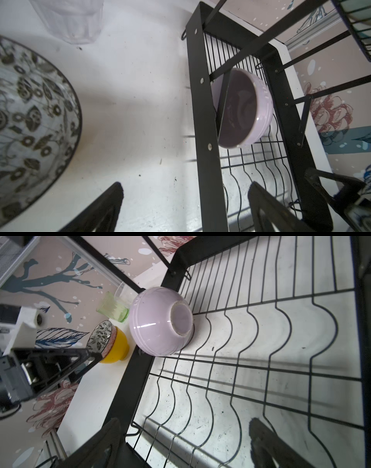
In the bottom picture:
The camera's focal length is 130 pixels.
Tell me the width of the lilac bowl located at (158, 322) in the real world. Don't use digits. four inches
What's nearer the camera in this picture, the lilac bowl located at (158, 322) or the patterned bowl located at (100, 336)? the lilac bowl
